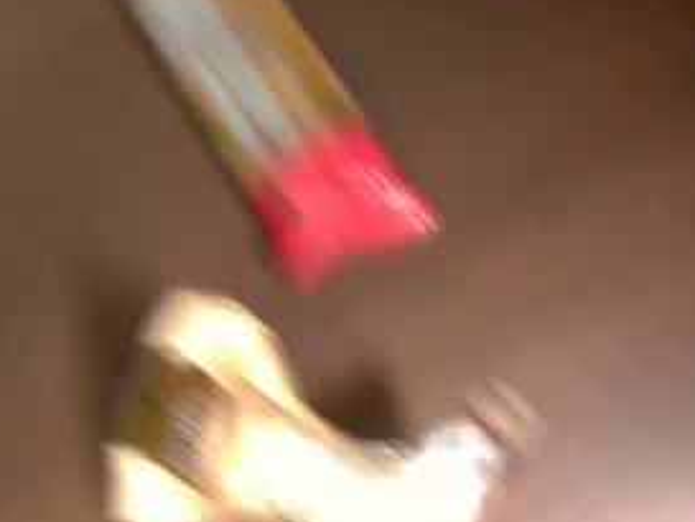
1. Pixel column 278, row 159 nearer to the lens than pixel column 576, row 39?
yes
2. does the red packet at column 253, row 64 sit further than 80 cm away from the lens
no
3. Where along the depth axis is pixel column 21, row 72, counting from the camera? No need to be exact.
about 53 cm
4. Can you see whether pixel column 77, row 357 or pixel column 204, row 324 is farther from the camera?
pixel column 77, row 357
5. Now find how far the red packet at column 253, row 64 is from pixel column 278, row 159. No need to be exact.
about 6 cm
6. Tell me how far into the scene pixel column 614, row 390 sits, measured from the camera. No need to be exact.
about 52 cm
